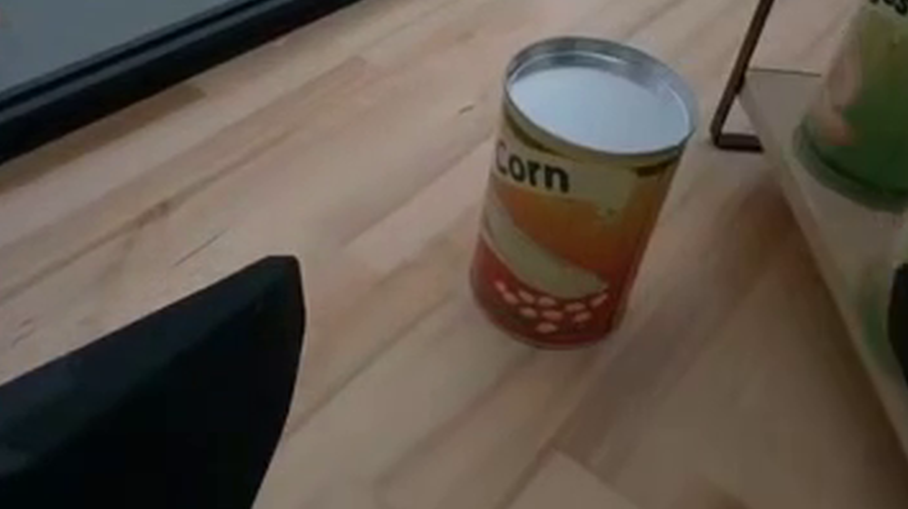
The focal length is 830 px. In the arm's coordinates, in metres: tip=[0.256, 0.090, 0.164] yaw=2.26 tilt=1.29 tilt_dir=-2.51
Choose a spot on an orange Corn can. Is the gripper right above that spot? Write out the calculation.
Orange Corn can: pixel (581, 190)
Spot straight below the gripper: below the picture
Error right in the picture ≈ 0.020 m
Error up in the picture ≈ 0.135 m
Picture right, in the arm's axes = (cos(yaw), sin(yaw)) = (cos(2.26), sin(2.26)) = (-0.636, 0.772)
Picture up, in the arm's axes = (-sin(yaw), cos(yaw)) = (-0.772, -0.636)
Move = error right × picture right + error up × picture up = 0.020 × (-0.636, 0.772) + 0.135 × (-0.772, -0.636) = (-0.117, -0.070) m
Goal = tip + move = (0.256, 0.090) + (-0.117, -0.070) = (0.139, 0.020) m
Length of the move = √((-0.117)² + (-0.070)²) = 0.136 m
Lined up (within 0.02 m)? 0.136 ≥ 0.02, so no
